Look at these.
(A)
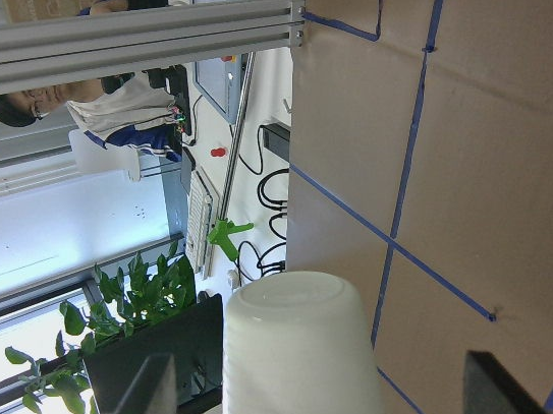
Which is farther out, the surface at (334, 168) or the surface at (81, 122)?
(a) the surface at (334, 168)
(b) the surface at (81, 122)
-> b
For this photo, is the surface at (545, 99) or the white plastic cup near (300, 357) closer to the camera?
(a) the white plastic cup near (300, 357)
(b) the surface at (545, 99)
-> a
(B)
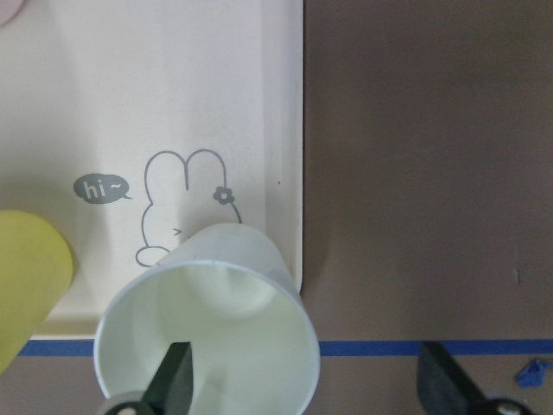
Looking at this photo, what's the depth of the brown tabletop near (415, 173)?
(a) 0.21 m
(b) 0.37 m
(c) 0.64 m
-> a
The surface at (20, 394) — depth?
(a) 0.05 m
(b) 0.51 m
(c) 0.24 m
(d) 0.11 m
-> c
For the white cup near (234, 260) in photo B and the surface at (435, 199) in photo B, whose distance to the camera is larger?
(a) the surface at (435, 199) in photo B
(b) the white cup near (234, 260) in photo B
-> a
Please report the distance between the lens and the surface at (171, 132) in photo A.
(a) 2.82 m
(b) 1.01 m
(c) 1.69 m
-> c
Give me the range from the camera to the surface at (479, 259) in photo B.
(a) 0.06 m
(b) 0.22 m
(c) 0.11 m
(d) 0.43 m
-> b
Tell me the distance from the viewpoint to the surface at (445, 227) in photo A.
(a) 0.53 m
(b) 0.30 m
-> a
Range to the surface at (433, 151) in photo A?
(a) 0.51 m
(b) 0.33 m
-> a
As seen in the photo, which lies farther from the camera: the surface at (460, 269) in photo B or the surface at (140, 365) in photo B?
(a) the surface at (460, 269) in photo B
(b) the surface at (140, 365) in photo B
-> a
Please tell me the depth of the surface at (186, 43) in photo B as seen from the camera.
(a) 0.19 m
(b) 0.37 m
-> a
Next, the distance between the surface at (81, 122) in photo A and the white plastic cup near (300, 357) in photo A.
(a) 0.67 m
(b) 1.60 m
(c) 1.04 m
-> b
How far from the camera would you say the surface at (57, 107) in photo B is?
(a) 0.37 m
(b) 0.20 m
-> b
